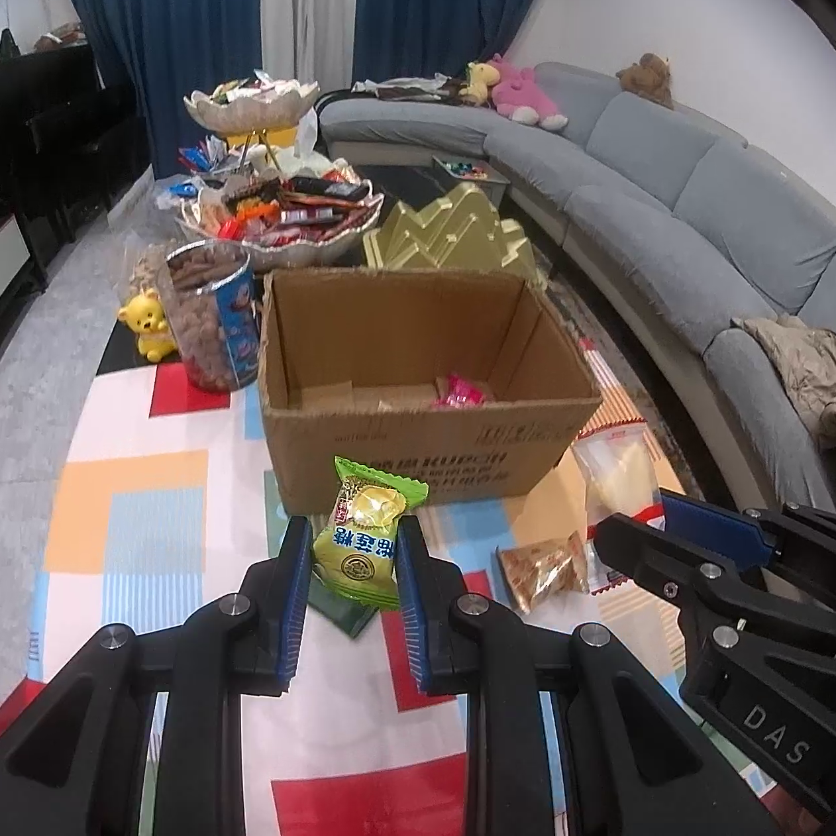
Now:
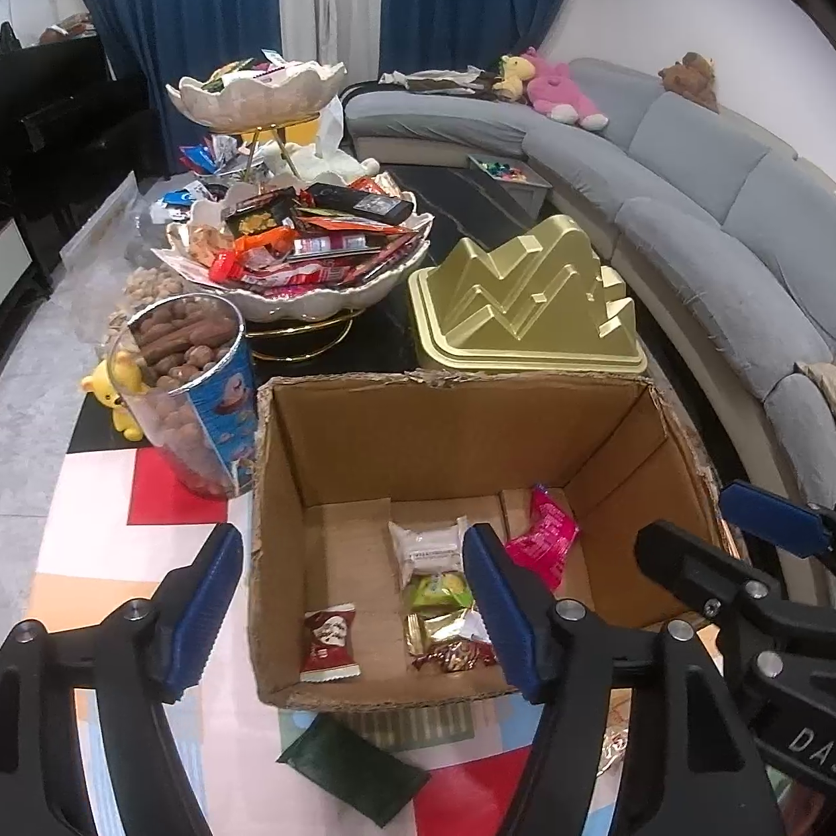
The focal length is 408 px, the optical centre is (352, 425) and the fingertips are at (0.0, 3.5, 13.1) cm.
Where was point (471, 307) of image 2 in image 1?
[403, 246]
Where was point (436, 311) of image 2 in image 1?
[381, 253]
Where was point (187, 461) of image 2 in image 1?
[202, 359]
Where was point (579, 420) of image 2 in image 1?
[479, 311]
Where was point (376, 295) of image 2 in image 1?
[340, 249]
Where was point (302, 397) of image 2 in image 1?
[289, 284]
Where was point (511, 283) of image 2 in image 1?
[431, 230]
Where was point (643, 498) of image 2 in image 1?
[535, 370]
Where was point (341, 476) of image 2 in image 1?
[315, 359]
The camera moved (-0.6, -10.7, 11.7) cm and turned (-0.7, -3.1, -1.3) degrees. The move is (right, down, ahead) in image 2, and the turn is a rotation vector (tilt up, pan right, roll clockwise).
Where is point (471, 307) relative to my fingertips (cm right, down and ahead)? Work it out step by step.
Match in image 1: (403, 246)
Lens distortion: too large to triangulate
Depth by eye ≈ 27.5 cm
Right of the camera ≈ 8.6 cm
Down from the camera ≈ -8.4 cm
From the fingertips = (right, down, depth) - fingertips = (8.6, -8.4, 27.5) - (0.0, 3.5, 13.1) = (8.6, -11.9, 14.4) cm
Between the fingers? no
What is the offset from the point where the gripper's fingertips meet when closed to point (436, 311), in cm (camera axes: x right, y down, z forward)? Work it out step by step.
Match in image 1: (381, 253)
Lens distortion: too large to triangulate
Depth by eye ≈ 30.0 cm
Right of the camera ≈ 6.5 cm
Down from the camera ≈ -8.8 cm
From the fingertips = (right, down, depth) - fingertips = (6.5, -8.8, 30.0) - (0.0, 3.5, 13.1) = (6.5, -12.3, 16.9) cm
Between the fingers? no
